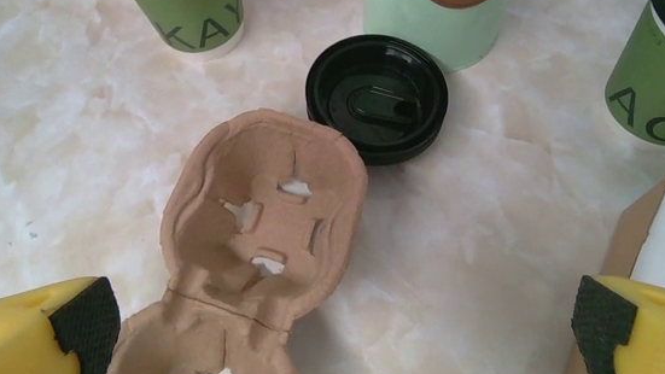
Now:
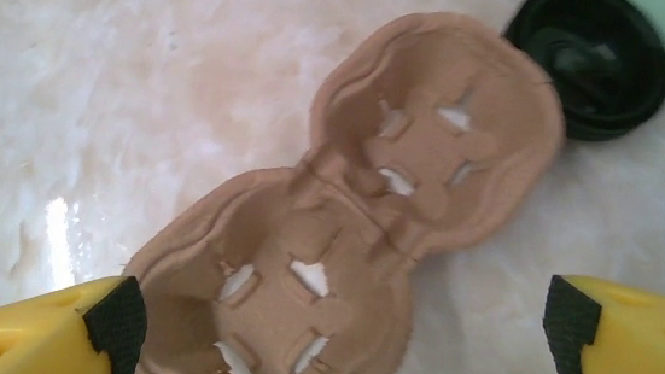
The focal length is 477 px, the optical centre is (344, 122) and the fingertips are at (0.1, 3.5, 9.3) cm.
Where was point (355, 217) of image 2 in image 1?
[226, 318]
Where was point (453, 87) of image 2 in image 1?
[283, 165]
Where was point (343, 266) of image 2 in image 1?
[241, 361]
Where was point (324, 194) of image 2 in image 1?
[194, 311]
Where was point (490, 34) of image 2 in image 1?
[283, 116]
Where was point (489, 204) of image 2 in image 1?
[329, 255]
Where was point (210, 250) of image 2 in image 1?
out of view
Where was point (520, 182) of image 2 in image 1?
[346, 227]
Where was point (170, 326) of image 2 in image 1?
out of view
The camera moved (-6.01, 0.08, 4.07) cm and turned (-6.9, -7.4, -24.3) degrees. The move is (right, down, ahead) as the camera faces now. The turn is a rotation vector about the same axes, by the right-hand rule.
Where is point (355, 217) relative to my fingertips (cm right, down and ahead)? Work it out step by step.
Match in image 1: (226, 318)
Lens distortion: small
With the camera's turn undone = (226, 318) rotated by (6.9, 7.4, 24.3) degrees = (237, 202)
Parallax in x = 237 - 355 = -118 px
Pixels from centre = 237 - 344 = -107 px
Depth = (focal length * move right - pixels from centre * move ahead) / parallax = (477 * (-6.01) - (-107) * 4.07) / (-118) = (-2866.77 - (-435.49)) / (-118) = -2431.28 / (-118) = 20.6 cm
Right of the camera = (x - centre x) * depth / focal length = (355 - 344) * 20.6 / 477 = 0.5 cm
Down from the camera = (y - centre y) * depth / focal length = (217 - 122) * 20.6 / 477 = 4.1 cm
From the fingertips = (right, down, depth) - fingertips = (0.5, 4.1, 20.6) - (0.1, 3.5, 9.3) = (0.4, 0.6, 11.3) cm
Between the fingers? no
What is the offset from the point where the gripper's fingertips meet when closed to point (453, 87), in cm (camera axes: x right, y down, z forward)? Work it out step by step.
Match in image 1: (283, 165)
Lens distortion: small
With the camera's turn undone = (283, 165) rotated by (6.9, 7.4, 24.3) degrees = (343, 93)
Parallax in x = 343 - 453 = -110 px
Pixels from centre = 343 - 344 = -1 px
Depth = (focal length * move right - pixels from centre * move ahead) / parallax = (477 * (-6.01) - (-1) * 4.07) / (-110) = (-2866.77 - (-4.07)) / (-110) = -2862.7 / (-110) = 26.0 cm
Right of the camera = (x - centre x) * depth / focal length = (453 - 344) * 26.0 / 477 = 5.9 cm
Down from the camera = (y - centre y) * depth / focal length = (87 - 122) * 26.0 / 477 = -1.9 cm
From the fingertips = (right, down, depth) - fingertips = (5.9, -1.9, 26.0) - (0.1, 3.5, 9.3) = (5.8, -5.4, 16.7) cm
Between the fingers? no
